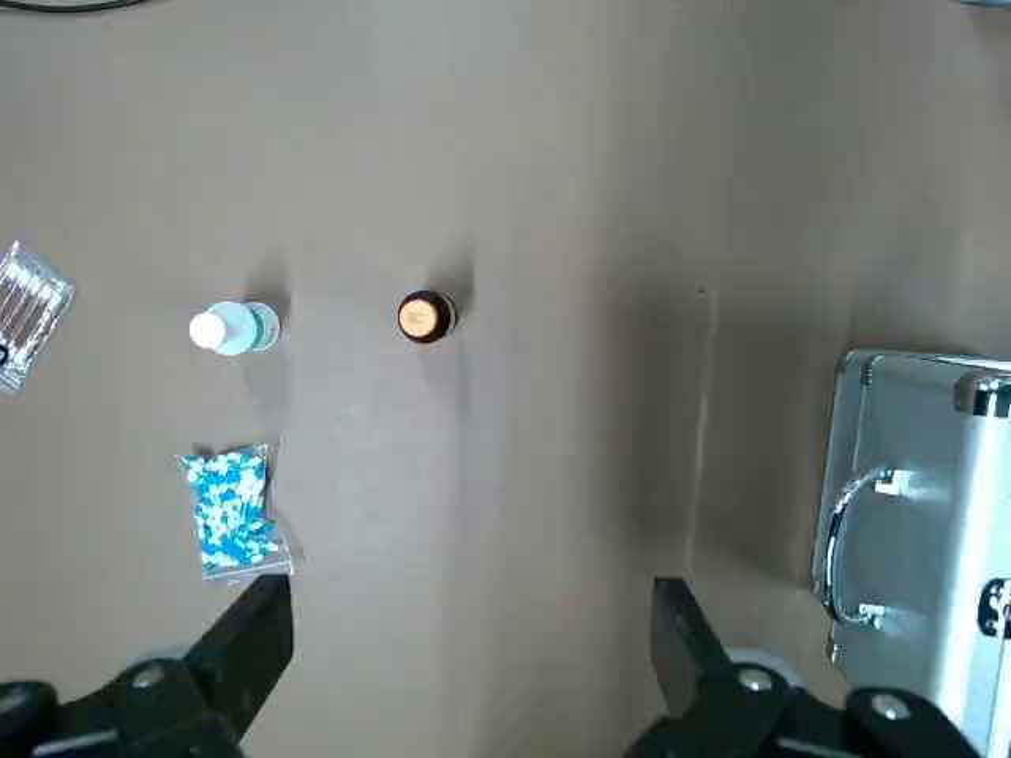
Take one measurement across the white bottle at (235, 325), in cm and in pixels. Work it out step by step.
Actual size ≈ 4.4 cm
Edge pixels: (235, 302), (235, 354)
Size in pixels = 354 − 302 = 52 px
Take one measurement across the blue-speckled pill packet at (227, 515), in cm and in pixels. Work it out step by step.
Actual size ≈ 7.3 cm
Edge pixels: (194, 523), (265, 508)
Size in pixels = √((265 − 194)² + (523 − 508)²) = 73 px
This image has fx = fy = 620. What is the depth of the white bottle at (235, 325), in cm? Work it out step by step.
Distance from the camera = focal length × actual size ÷ size in pixels = 620 × 4.4 ÷ 52 = 52.5 cm
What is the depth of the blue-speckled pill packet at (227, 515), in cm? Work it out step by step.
Distance from the camera = focal length × actual size ÷ size in pixels = 620 × 7.3 ÷ 73 = 62.0 cm
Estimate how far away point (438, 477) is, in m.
0.602
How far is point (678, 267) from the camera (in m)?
0.574
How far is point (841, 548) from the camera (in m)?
0.459
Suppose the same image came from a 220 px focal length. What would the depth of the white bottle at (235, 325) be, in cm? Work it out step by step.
Distance from the camera = focal length × actual size ÷ size in pixels = 220 × 4.4 ÷ 52 = 18.6 cm
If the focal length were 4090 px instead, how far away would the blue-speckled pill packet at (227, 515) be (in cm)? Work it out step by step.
Distance from the camera = focal length × actual size ÷ size in pixels = 4090 × 7.3 ÷ 73 = 409.0 cm
